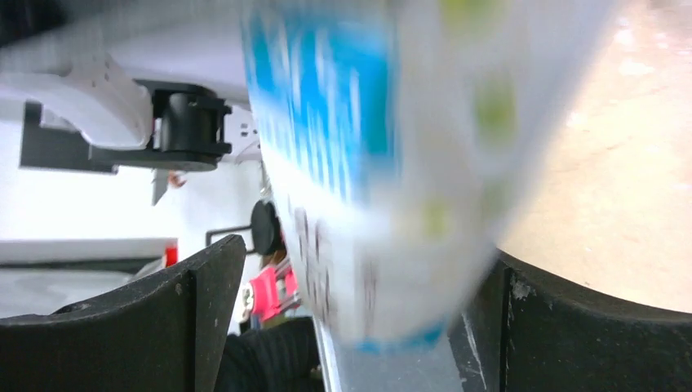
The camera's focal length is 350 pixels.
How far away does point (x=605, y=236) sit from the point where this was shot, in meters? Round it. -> 0.38 meters
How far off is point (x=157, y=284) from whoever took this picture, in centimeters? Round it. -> 9 centimeters
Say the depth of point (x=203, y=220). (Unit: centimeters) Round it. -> 267 centimeters
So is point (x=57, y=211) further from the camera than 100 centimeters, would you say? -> yes
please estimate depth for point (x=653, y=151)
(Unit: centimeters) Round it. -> 34 centimeters
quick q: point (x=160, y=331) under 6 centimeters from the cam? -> no
